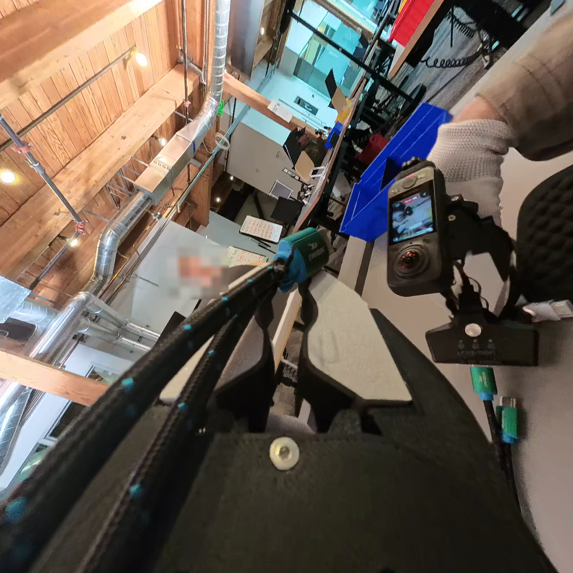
What's the z-distance of point (125, 6) from the camera (inches)? Number only. Answer: 87.8
What is the direct line distance between point (1, 25) and point (455, 169) (inches)? Number only. Answer: 130.0
How far from point (466, 256) is point (220, 371) (inches)? Number only. Answer: 10.2
depth of point (455, 169)
Give it in inches. Number only. Answer: 8.6
How far off is point (42, 190) from point (397, 385) (inches)? Number only. Answer: 154.6
Give the depth of point (42, 190) relative to the camera. Give it in inches. Number only. Answer: 104.8
Is point (220, 371) at a shallower depth than point (1, 25)? (yes/no) Answer: Yes
In terms of depth, which comes first from the camera: point (466, 256) or point (397, 385)? Answer: point (397, 385)
